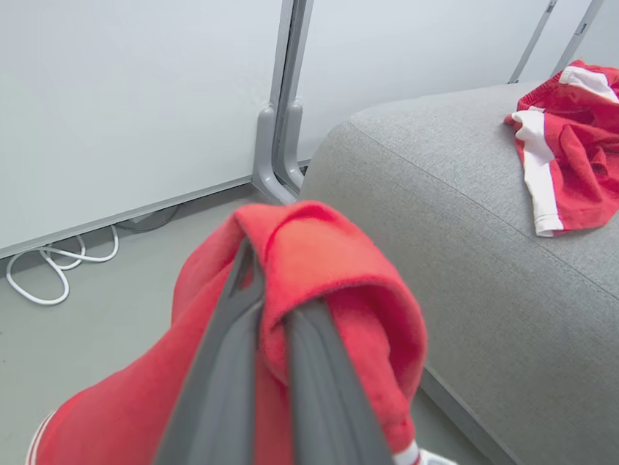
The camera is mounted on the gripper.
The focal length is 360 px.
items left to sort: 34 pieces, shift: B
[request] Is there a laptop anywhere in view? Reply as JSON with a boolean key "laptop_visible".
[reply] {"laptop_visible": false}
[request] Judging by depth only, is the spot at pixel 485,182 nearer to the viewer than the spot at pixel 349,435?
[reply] No.
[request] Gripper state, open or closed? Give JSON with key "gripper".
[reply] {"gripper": "closed"}
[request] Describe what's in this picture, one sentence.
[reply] Red fabric with white trim is at the gripper in the foreground, with another red and white cloth on a grey upholstered seat and white panels and a white cable behind.
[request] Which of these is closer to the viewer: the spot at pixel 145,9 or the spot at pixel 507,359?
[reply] spot at pixel 507,359
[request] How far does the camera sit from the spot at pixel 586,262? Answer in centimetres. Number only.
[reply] 34.6
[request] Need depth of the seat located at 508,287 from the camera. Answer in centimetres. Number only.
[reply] 37.4
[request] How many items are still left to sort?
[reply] 34 pieces
